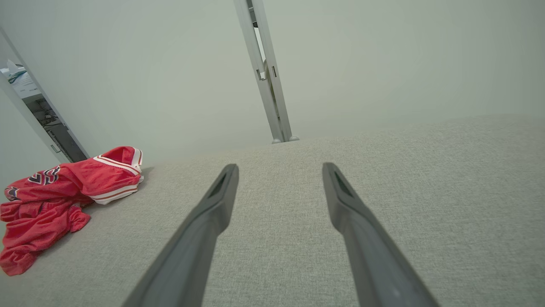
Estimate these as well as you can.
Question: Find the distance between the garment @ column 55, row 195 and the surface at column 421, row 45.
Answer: About 956 millimetres.

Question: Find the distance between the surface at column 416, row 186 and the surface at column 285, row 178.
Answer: About 182 millimetres.

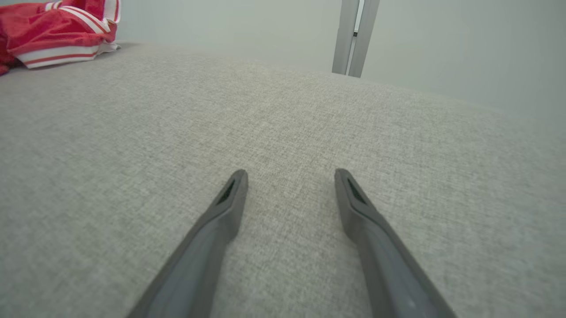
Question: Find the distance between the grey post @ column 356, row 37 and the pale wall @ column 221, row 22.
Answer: About 391 millimetres.

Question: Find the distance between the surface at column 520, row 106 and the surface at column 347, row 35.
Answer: About 398 millimetres.

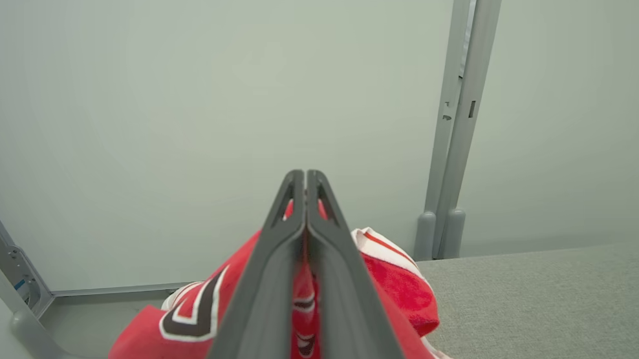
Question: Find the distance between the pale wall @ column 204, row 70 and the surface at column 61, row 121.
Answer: About 305 millimetres.

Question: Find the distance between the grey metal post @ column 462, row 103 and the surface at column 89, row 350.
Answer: About 970 millimetres.

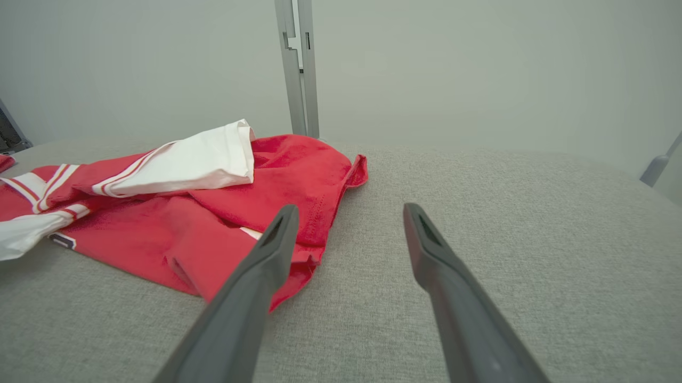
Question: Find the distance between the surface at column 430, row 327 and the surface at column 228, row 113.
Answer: About 747 millimetres.

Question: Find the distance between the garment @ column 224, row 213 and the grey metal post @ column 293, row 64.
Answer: About 536 millimetres.

